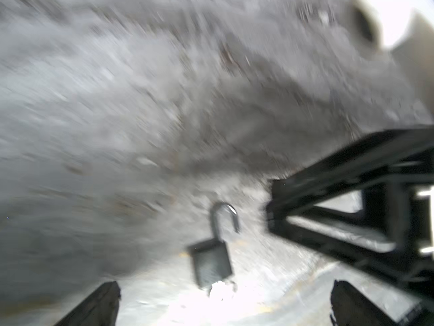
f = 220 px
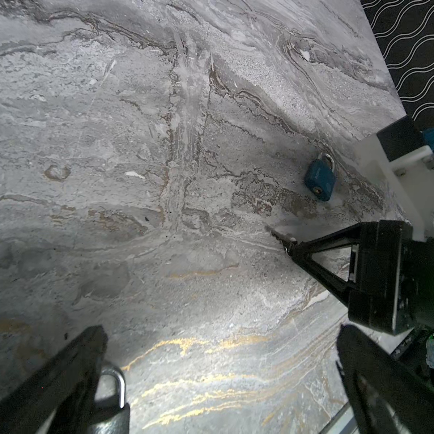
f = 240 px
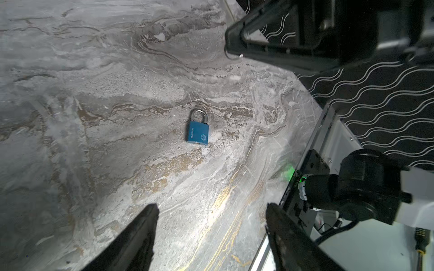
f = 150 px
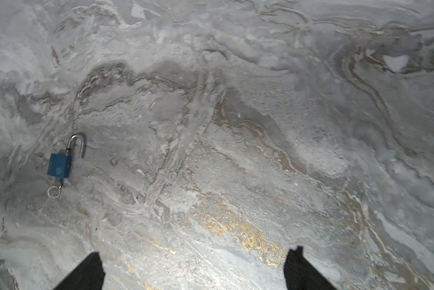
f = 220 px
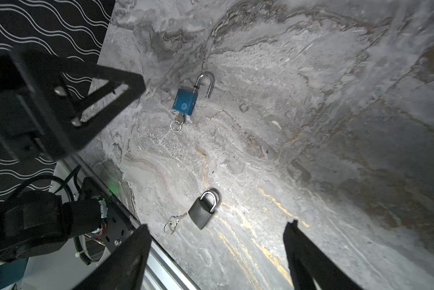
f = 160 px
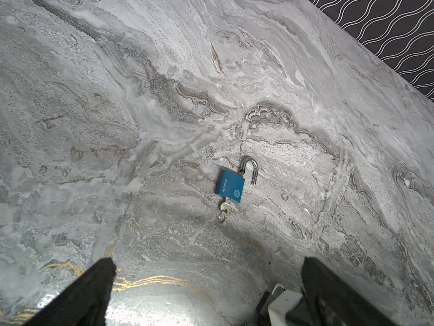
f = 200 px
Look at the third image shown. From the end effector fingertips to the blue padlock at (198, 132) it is 17.8 cm.
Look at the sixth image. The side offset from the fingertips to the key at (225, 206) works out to 2.6 cm right.
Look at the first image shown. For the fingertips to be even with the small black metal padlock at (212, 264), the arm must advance 8.3 cm.
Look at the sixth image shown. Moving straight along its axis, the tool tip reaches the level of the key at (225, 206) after 16.0 cm.
